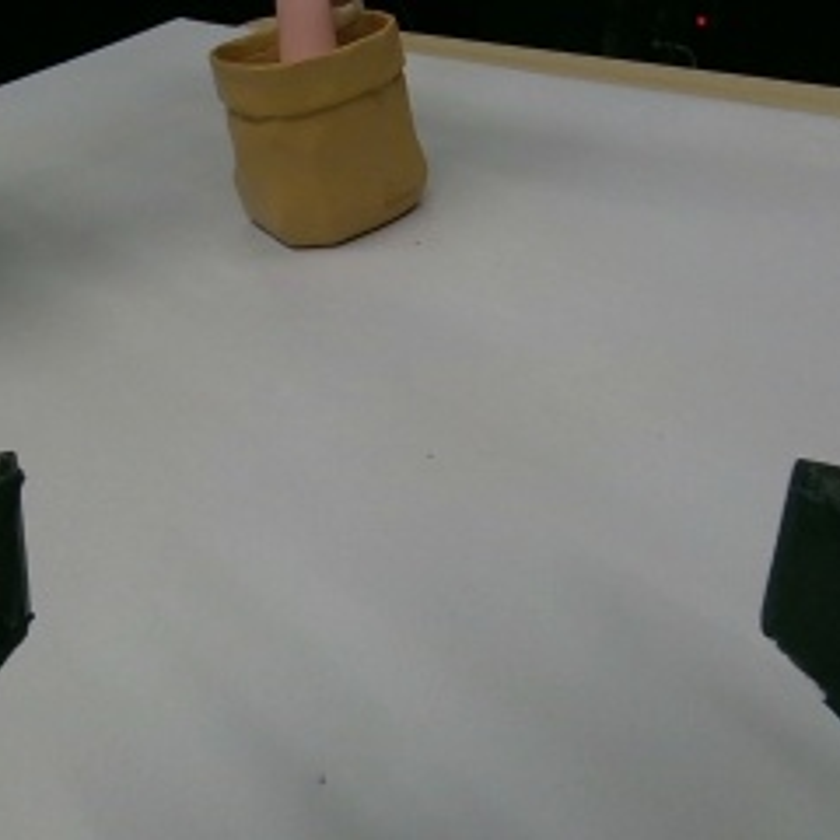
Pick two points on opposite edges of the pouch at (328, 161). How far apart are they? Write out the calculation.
Real size ≈ 7.1 cm
Edge pixels: (308, 61), (344, 240)
Apparent size = √((344 − 308)² + (240 − 61)²) = 183 px
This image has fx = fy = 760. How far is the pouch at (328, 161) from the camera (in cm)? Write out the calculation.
Distance = focal length × real size / apparent size = 760 × 7.1 / 183 = 29.5 cm
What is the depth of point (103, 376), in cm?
28.2
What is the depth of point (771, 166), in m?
0.315
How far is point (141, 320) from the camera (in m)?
0.307
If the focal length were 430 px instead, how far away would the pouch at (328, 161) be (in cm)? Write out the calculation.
Distance = focal length × real size / apparent size = 430 × 7.1 / 183 = 16.7 cm
